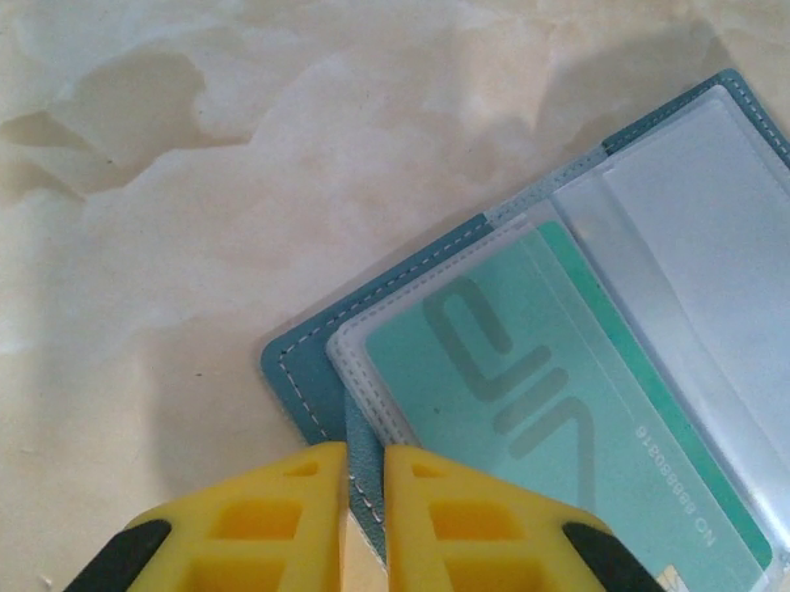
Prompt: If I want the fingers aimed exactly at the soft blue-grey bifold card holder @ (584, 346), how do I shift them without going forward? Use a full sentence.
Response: The alignment correction needed for the soft blue-grey bifold card holder in the end effector's frame is 4.6 cm right and 1.2 cm up.

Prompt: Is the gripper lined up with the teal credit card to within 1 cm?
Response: No

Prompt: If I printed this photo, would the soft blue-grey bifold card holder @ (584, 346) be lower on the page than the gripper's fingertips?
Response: No.

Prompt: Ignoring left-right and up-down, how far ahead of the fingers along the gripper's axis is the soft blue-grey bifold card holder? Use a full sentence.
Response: The fingertips would draw level with the soft blue-grey bifold card holder after a forward move of 2.2 cm.

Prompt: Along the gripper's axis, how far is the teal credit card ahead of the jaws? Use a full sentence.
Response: Along the gripper's pointing direction, the teal credit card lies ahead of the fingertips by 1.5 cm.

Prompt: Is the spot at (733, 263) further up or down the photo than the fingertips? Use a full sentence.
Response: The spot at (733, 263) is further up in the photo.

